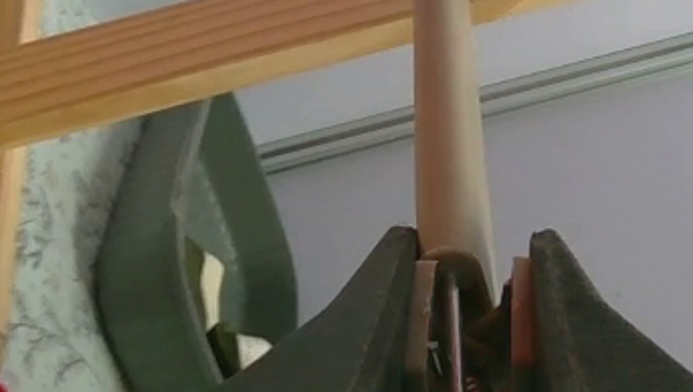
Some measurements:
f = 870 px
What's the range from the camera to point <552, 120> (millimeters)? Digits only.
946
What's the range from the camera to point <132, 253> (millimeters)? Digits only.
569
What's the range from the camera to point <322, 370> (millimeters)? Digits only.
89
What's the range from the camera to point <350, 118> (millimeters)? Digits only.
950
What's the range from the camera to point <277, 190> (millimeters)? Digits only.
983
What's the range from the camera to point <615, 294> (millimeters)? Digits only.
853
